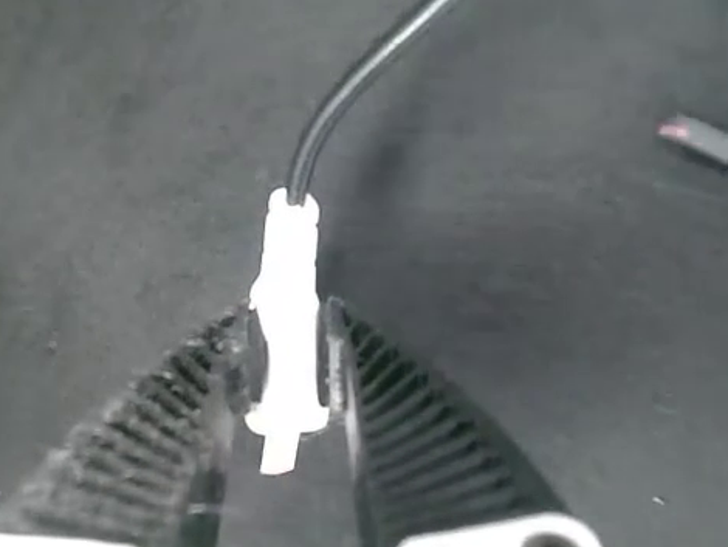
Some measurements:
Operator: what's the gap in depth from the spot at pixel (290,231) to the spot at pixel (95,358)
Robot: 2.7 centimetres
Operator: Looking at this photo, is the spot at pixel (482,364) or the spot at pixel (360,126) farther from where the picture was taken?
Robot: The spot at pixel (482,364)
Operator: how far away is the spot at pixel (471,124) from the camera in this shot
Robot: 13.1 centimetres
